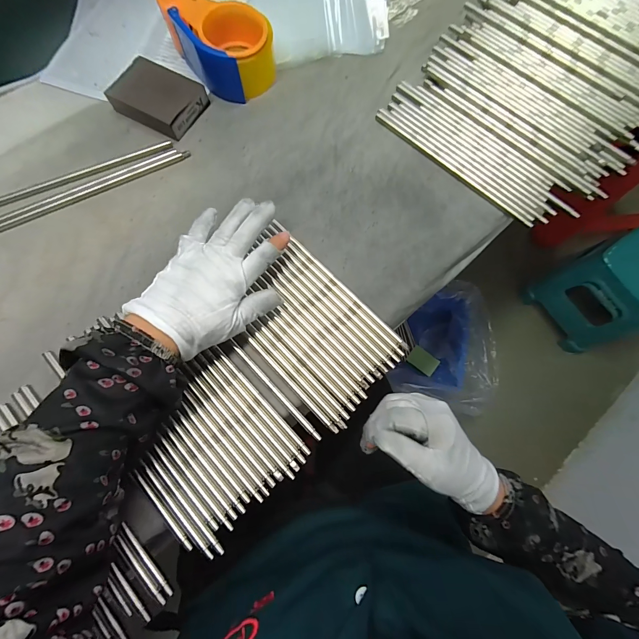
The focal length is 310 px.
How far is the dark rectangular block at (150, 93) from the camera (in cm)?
37.4
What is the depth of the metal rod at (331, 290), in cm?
31.8
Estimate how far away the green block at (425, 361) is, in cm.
101.8
